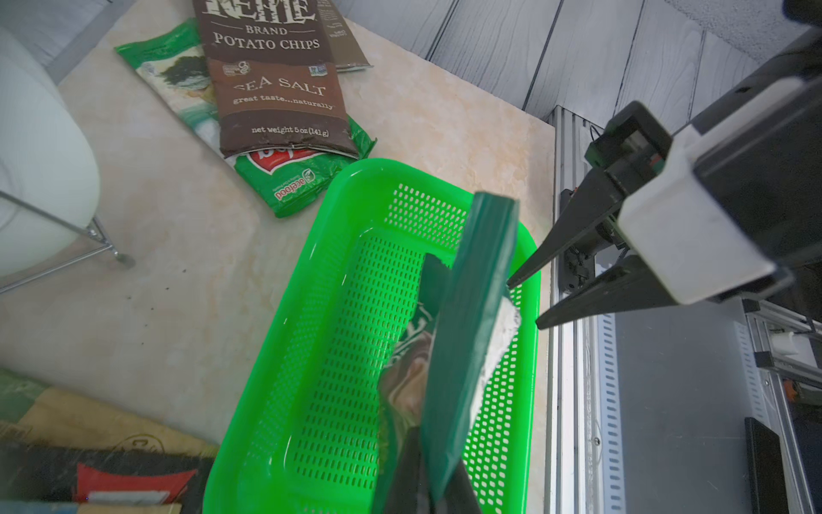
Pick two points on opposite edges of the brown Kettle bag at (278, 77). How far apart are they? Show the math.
Actual span ≈ 16.5 cm
Edge pixels: (214, 90), (336, 67)
Apparent span = sqrt((336 - 214)^2 + (90 - 67)^2) = 124 px
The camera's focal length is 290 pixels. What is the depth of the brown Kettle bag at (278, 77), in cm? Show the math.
Depth = focal length * actual span / apparent span = 290 * 16.5 / 124 = 38.6 cm
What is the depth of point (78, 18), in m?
0.35
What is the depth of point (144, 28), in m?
0.38
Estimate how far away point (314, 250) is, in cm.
27.1
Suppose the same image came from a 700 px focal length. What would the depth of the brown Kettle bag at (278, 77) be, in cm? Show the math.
Depth = focal length * actual span / apparent span = 700 * 16.5 / 124 = 93.1 cm
